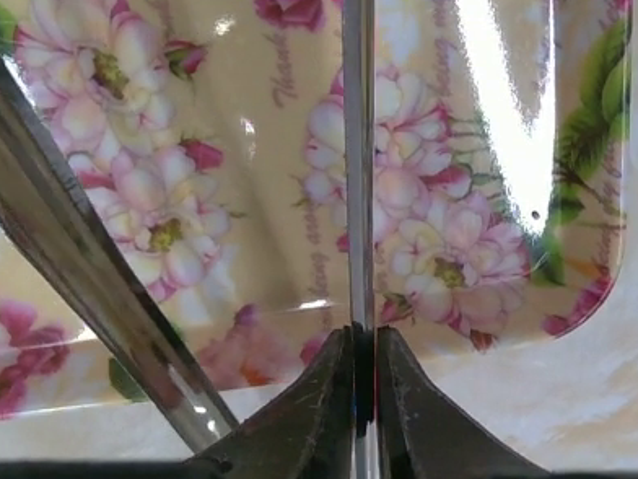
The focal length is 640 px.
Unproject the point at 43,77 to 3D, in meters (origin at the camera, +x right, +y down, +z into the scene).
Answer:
(-0.058, -0.035, 0.143)

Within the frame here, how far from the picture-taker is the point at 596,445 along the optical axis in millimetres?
180

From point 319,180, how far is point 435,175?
2.7 centimetres

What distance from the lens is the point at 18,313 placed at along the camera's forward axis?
168 mm

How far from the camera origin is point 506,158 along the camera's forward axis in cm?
14.5

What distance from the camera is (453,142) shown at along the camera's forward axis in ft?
0.472

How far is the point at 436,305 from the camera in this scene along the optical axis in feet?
0.519

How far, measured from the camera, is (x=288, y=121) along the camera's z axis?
143 millimetres

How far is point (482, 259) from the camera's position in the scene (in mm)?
155

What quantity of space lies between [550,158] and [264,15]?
0.071 meters

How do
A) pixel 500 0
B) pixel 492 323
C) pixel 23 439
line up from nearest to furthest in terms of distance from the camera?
pixel 500 0, pixel 492 323, pixel 23 439

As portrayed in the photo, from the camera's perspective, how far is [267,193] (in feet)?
0.494

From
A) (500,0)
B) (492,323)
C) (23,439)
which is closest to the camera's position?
(500,0)

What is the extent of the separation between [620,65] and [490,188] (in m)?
0.039

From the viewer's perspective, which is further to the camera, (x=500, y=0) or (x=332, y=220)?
(x=332, y=220)

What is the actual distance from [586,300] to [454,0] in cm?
7.4

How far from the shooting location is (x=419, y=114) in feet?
0.465

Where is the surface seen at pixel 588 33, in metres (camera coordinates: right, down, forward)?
(0.055, -0.042, 0.127)

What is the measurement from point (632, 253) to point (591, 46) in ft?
0.188

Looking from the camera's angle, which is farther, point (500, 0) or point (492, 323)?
point (492, 323)

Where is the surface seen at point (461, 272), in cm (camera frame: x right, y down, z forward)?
(3.6, 0.8, 15.7)

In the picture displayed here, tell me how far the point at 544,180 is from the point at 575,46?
31mm
